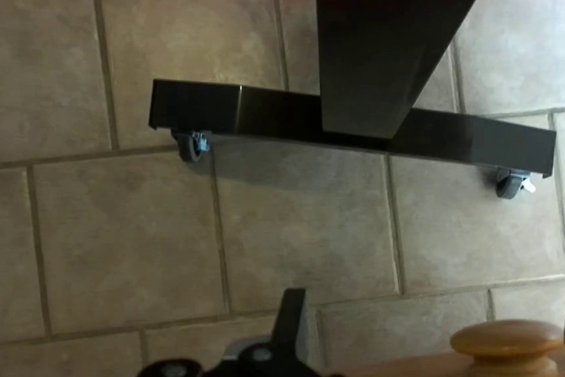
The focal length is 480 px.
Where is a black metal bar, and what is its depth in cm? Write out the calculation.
Pixel: (230, 109)
Edges: (151, 101), (553, 151)
Size in pixels = √((553 − 151)² + (151 − 101)²) = 405 px
Physical size ≈ 61.8 cm
Depth = focal length × physical size ÷ size in pixels = 480 × 61.8 ÷ 405 = 73.2 cm
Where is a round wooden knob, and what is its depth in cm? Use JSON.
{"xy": [512, 374], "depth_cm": 17.7}
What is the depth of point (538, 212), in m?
0.846
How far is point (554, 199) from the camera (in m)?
0.848
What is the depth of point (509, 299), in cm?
85.0
